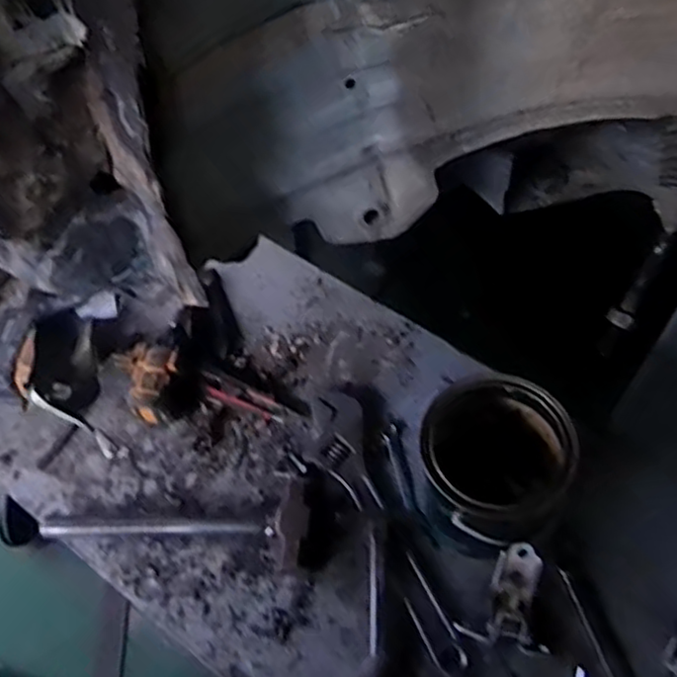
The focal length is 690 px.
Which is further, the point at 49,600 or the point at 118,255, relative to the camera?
the point at 49,600

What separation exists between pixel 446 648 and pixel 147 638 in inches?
29.07

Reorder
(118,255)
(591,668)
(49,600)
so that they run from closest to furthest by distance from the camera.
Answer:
(118,255), (591,668), (49,600)

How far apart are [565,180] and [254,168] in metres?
0.324

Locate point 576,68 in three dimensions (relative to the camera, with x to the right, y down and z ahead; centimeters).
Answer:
(16.8, -19.0, 48.7)

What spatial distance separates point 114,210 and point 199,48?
5.16 inches

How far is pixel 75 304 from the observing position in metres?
0.605

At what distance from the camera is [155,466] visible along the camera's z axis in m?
0.872

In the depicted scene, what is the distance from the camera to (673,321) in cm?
99.5

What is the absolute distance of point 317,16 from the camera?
1.506 ft

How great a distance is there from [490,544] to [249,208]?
0.435 m

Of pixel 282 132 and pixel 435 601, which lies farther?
pixel 435 601

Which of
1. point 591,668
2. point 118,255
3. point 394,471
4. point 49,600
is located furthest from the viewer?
point 49,600

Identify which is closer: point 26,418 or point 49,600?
point 26,418

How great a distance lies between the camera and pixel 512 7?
17.83 inches

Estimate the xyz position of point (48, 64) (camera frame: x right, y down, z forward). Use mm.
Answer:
(-155, -147, 382)

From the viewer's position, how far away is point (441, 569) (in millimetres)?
768

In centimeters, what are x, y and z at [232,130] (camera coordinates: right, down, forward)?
(-7.8, -15.3, 51.7)

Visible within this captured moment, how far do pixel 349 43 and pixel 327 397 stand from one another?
0.505m

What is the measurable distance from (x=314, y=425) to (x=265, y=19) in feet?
1.750

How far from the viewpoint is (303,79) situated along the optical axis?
501 mm

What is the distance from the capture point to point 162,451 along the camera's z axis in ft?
2.894

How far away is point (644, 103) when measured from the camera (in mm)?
484
